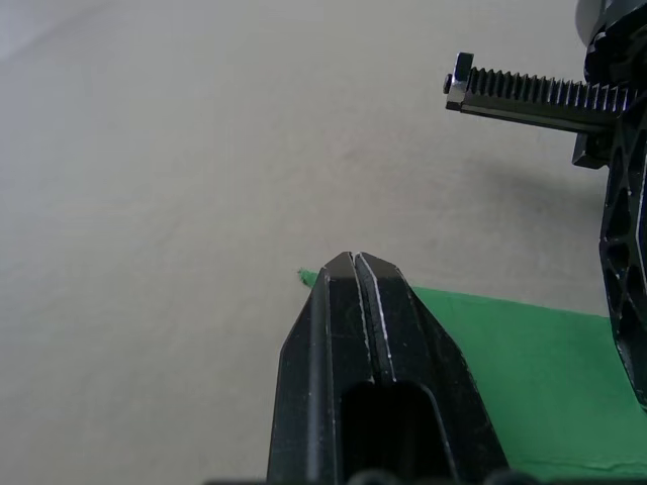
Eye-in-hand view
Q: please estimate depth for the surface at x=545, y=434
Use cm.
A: 8.7
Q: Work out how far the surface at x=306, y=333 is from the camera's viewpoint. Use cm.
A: 6.7
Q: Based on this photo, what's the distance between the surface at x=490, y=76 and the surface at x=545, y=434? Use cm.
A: 10.0
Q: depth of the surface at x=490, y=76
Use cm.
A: 12.1
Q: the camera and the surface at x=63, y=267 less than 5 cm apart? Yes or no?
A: no
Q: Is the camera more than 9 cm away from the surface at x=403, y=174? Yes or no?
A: yes
